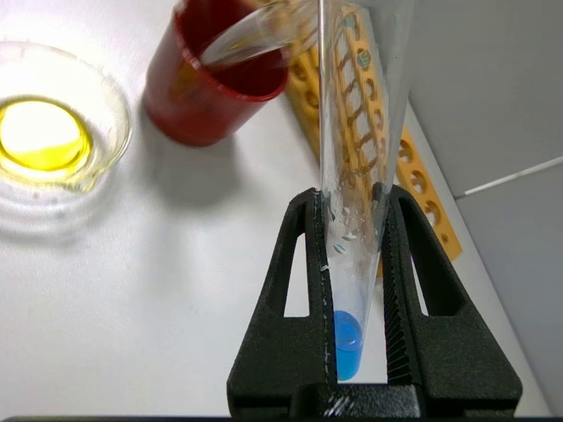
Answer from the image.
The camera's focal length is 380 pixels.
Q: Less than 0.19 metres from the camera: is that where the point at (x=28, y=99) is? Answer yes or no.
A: No
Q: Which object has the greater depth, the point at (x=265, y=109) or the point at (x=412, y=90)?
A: The point at (x=412, y=90)
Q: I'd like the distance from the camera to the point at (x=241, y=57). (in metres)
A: About 0.25 metres
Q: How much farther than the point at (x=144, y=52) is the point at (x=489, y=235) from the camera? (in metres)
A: About 0.18 metres
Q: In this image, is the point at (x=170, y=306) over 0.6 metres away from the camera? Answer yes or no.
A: No
